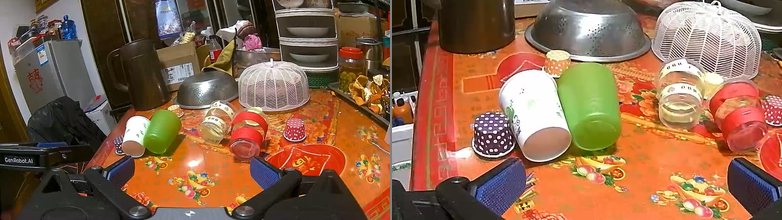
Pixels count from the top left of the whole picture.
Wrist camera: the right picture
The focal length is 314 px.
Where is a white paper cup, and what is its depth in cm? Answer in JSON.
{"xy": [536, 113], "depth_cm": 29.0}
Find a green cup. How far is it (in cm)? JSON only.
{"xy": [589, 111], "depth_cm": 31.0}
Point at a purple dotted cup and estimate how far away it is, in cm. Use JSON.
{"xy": [492, 135], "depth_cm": 29.1}
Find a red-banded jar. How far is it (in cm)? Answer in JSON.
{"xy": [739, 115], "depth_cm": 34.5}
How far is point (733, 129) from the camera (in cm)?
34.3
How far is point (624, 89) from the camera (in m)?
0.463
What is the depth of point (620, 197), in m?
0.288
